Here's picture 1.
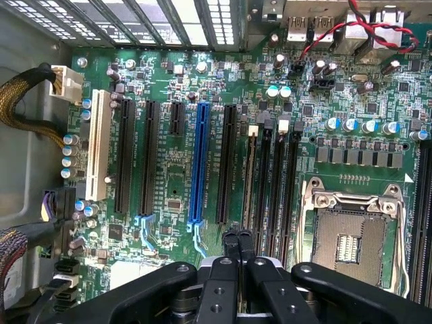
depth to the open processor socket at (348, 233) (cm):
20
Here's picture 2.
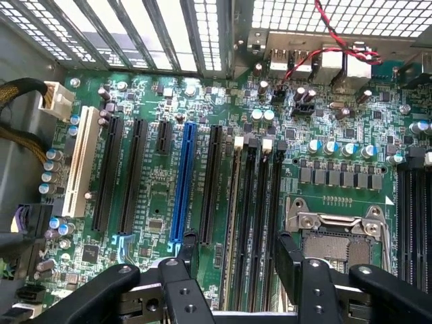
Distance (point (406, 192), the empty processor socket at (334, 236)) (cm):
6
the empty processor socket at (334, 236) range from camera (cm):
19
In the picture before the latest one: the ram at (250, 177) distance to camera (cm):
20
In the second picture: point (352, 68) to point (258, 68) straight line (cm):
7
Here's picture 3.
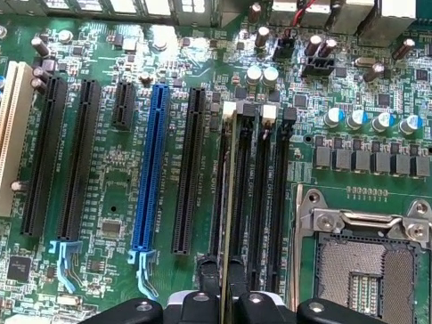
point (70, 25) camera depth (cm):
21
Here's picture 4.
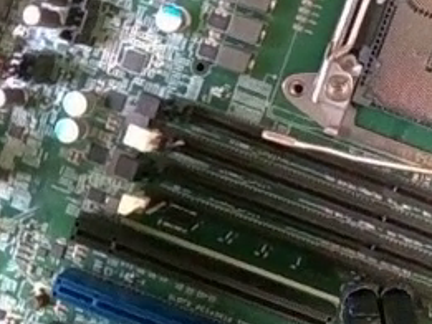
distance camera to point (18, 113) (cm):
23
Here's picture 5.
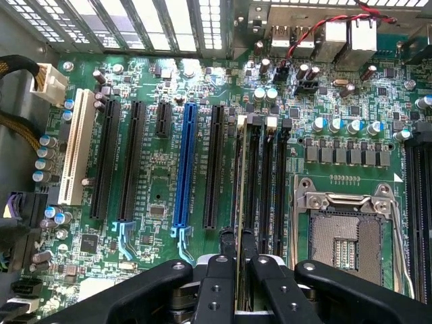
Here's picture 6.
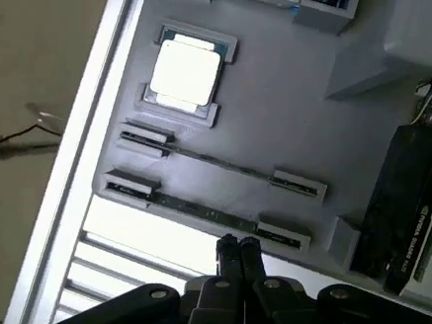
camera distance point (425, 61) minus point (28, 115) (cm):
-103
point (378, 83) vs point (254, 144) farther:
point (254, 144)
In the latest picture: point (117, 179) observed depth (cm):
26
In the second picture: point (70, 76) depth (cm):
23
